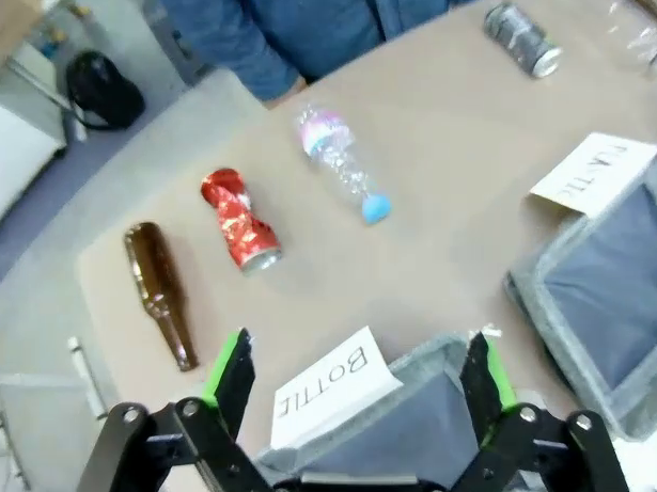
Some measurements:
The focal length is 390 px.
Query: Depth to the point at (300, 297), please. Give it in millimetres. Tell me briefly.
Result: Looking through the camera, the point at (300, 297) is about 440 mm away.
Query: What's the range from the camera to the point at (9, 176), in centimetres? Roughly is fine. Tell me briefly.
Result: Looking through the camera, the point at (9, 176) is about 168 cm away.
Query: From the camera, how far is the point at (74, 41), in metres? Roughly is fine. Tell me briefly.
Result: The distance from the camera to the point at (74, 41) is 2.18 m.
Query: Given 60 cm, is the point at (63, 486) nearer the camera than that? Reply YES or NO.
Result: NO
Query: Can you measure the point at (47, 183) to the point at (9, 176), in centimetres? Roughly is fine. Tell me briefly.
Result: Measured point to point, the point at (47, 183) and the point at (9, 176) are 27 cm apart.
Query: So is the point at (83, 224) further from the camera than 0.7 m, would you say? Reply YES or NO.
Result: YES
